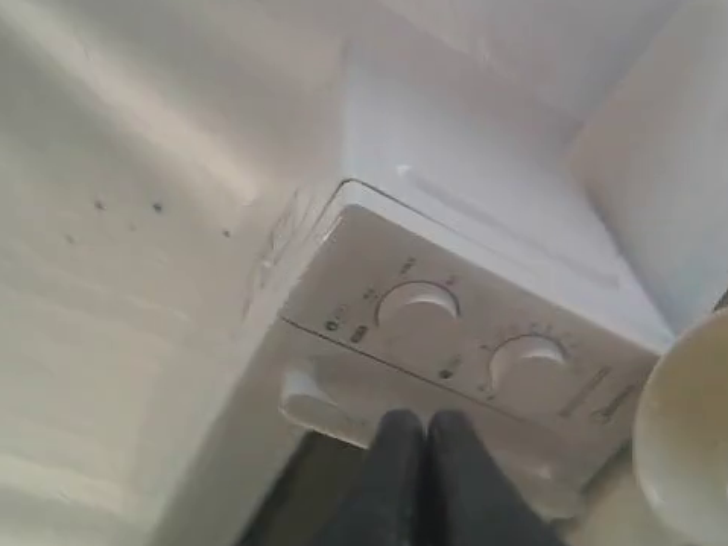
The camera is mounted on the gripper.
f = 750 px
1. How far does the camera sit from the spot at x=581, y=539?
49.2 centimeters.
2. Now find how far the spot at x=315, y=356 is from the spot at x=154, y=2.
45.4 centimeters.
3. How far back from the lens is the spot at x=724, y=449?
41.0 centimeters.
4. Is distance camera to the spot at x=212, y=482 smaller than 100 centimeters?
Yep.
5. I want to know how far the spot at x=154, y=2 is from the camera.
71.9 centimeters.
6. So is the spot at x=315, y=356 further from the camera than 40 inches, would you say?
Nope.
